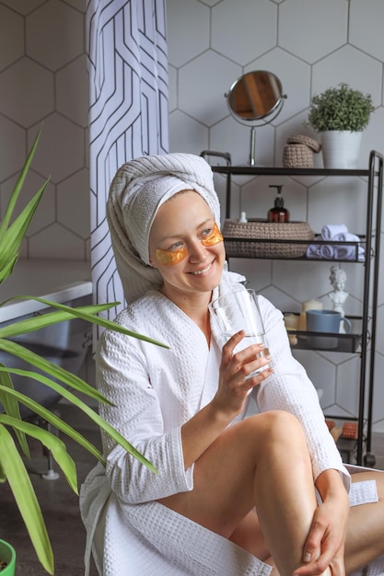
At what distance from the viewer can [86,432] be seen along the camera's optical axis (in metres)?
3.11

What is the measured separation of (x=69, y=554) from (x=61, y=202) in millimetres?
1593

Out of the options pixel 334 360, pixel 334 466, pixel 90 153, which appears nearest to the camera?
pixel 334 466

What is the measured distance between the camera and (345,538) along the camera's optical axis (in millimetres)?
1487

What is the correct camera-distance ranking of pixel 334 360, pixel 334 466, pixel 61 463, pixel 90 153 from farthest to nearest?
pixel 334 360
pixel 90 153
pixel 334 466
pixel 61 463

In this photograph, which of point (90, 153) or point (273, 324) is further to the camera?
point (90, 153)

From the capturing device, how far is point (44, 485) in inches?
105

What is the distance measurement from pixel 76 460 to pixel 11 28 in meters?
1.82

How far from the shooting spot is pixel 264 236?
101 inches

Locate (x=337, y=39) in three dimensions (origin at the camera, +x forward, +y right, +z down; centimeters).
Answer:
(288, 55, -94)

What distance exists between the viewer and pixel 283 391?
1.56 m

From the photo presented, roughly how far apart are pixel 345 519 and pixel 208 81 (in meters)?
2.11

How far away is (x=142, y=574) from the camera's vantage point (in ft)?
4.86

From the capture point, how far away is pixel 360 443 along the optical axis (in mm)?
2604

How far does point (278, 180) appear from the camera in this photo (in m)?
2.99

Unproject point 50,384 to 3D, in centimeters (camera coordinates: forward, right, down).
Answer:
(105, -20, 13)

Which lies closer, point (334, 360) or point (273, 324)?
point (273, 324)

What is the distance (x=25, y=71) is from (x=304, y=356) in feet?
5.52

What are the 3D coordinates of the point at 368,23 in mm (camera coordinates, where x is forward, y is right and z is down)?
(2844, 660, -988)

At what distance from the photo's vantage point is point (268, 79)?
2695 millimetres

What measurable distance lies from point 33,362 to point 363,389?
173cm

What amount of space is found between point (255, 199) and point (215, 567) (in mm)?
1841

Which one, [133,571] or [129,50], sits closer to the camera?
[133,571]
